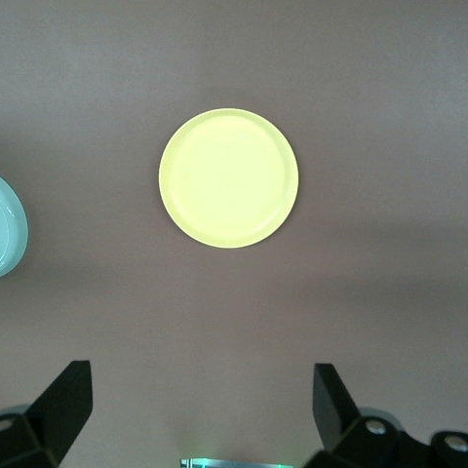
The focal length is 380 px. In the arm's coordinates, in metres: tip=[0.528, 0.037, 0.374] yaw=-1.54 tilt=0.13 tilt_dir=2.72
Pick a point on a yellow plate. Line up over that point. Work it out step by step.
Yellow plate: at (229, 177)
Where the gripper would land: (236, 215)
Gap right in the picture: about -0.009 m
Gap up in the picture: about 0.052 m
Picture right, in the arm's axes = (cos(yaw), sin(yaw)) = (cos(-1.54), sin(-1.54)) = (0.031, -1.000)
Picture up, in the arm's axes = (-sin(yaw), cos(yaw)) = (1.000, 0.031)
Move = gap right * picture right + gap up * picture up = -0.009 * (0.031, -1.000) + 0.052 * (1.000, 0.031) = (0.052, 0.011) m
Target = tip + move = (0.528, 0.037) + (0.052, 0.011) = (0.580, 0.048) m
Length of the move = sqrt(0.052^2 + 0.011^2) = 0.053 m
Already lined up (within 0.02 m)? 0.053 >= 0.02, so no
